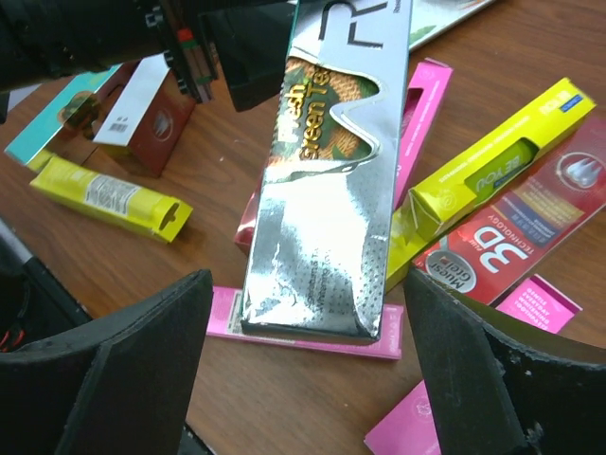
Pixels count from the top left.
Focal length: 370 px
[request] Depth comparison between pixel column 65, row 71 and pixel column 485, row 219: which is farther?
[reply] pixel column 485, row 219
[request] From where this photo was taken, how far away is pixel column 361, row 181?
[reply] 13.0 cm
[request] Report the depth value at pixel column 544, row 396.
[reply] 6.1 cm
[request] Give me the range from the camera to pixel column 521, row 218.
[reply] 27.0 cm
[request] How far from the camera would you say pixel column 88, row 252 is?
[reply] 36.8 cm
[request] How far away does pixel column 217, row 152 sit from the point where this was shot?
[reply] 39.5 cm
